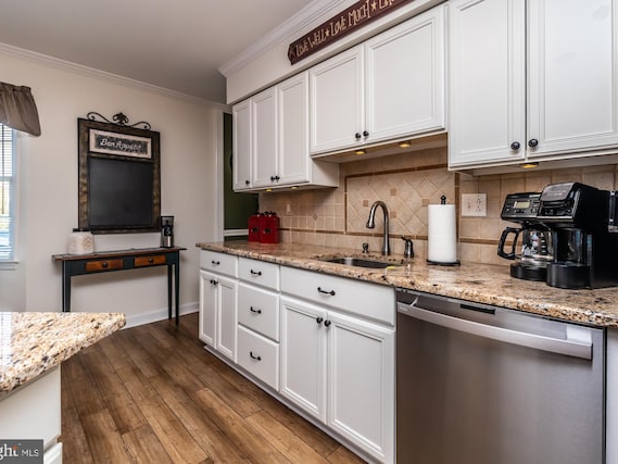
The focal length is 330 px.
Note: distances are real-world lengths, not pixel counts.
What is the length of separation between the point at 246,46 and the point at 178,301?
105 inches

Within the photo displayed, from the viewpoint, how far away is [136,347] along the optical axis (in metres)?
3.01

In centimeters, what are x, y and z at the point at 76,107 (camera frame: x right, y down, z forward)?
(-221, -119, 321)

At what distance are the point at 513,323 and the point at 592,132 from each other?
30.3 inches

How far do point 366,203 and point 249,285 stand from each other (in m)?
1.01

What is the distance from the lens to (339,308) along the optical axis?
1650 mm

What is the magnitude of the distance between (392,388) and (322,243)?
58.0 inches

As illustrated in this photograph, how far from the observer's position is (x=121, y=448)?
1703 mm

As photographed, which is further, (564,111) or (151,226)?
(151,226)

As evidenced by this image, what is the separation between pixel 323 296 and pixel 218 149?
10.2 feet

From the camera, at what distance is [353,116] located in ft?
6.65

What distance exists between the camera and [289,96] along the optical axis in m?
2.50

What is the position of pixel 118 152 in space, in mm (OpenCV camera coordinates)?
(-1923, -804, 3408)

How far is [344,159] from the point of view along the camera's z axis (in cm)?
243

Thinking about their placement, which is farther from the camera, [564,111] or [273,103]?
[273,103]

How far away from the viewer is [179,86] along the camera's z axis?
3645 millimetres

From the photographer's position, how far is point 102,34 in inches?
103

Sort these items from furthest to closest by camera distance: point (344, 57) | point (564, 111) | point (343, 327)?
point (344, 57) > point (343, 327) > point (564, 111)

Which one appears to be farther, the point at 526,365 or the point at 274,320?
the point at 274,320

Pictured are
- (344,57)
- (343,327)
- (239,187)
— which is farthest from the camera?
(239,187)

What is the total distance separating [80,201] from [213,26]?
2044 mm

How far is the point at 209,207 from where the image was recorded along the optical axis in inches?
165

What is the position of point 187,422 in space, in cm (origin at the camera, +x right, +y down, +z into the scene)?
(-69, 108, 191)
